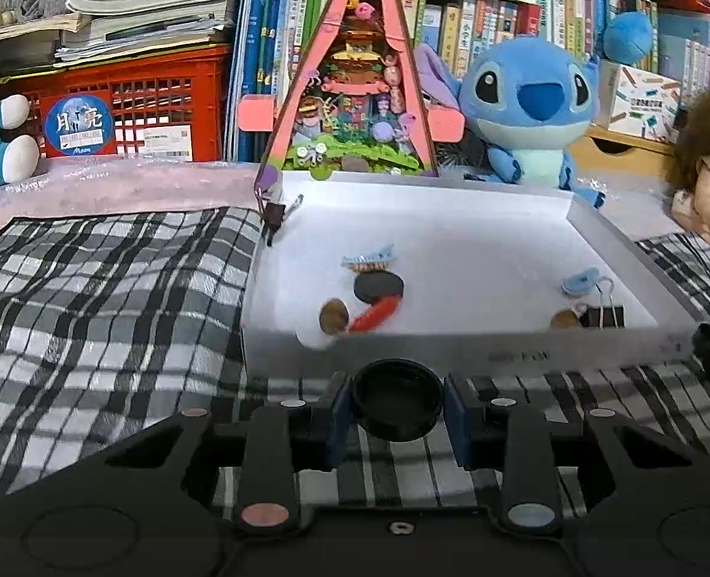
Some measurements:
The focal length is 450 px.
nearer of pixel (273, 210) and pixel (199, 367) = pixel (199, 367)
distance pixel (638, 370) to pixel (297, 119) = 36.5 centimetres
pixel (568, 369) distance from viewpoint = 24.4 centimetres
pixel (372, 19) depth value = 35.2 centimetres
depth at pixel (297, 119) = 41.8 centimetres
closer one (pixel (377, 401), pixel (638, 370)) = pixel (377, 401)
